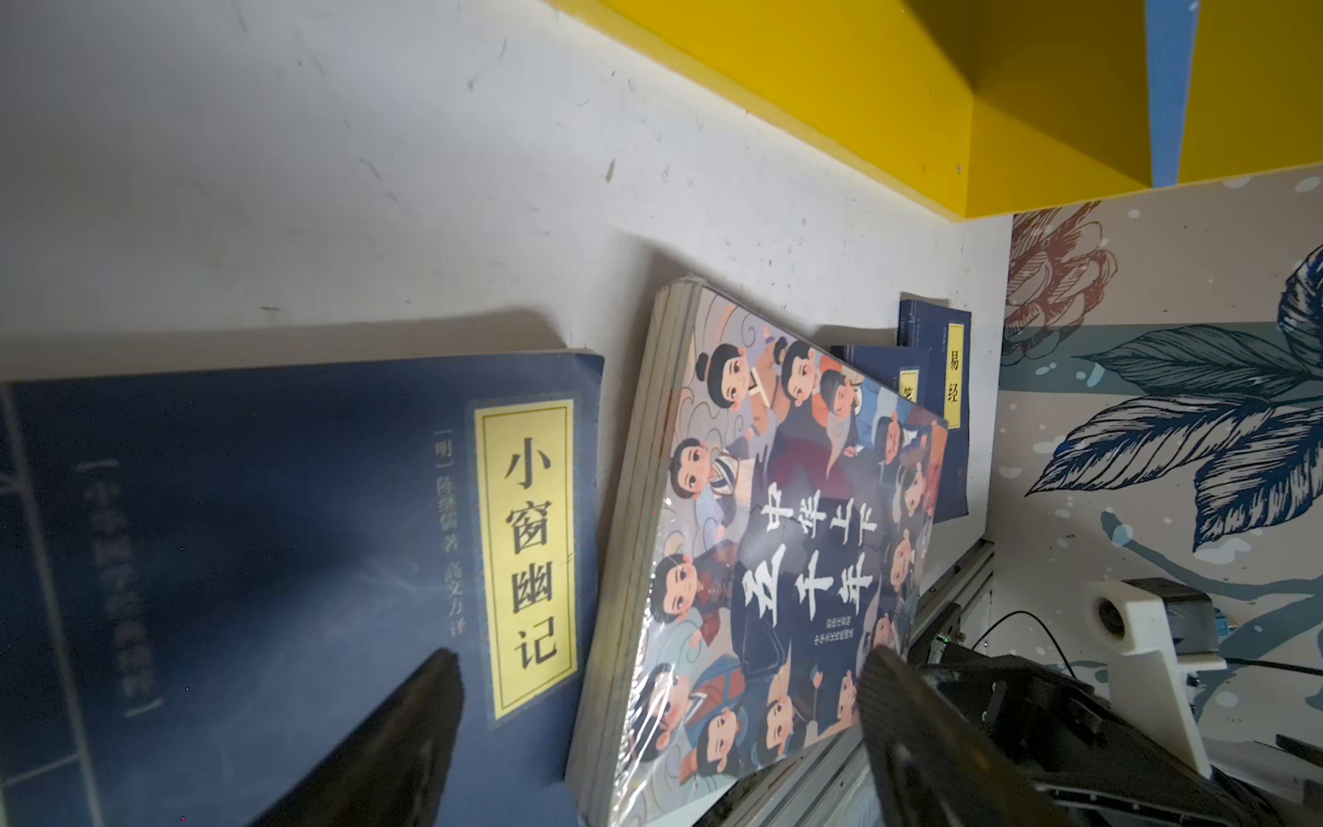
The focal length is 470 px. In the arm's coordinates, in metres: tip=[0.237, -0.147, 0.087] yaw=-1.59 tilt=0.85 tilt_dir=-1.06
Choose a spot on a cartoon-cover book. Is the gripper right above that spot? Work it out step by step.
Cartoon-cover book: pixel (787, 537)
Where the gripper would land: (504, 572)
Gap right in the image ≈ 0.119 m
Gap up in the image ≈ -0.013 m, ignoring height (the point only appears above the landing spot because of the viewpoint)
Image right, in the arm's axes = (cos(yaw), sin(yaw)) = (cos(-1.59), sin(-1.59)) = (-0.019, -1.000)
Image up, in the arm's axes = (-sin(yaw), cos(yaw)) = (1.000, -0.019)
Move = gap right × image right + gap up × image up = 0.119 × (-0.019, -1.000) + (-0.013) × (1.000, -0.019) = (-0.015, -0.119) m
New position = tip + move = (0.237, -0.147) + (-0.015, -0.119) = (0.222, -0.266) m
Length of the move = √((-0.015)² + (-0.119)²) = 0.120 m
Lined up (within 0.02 m)? 0.120 ≥ 0.02, so no
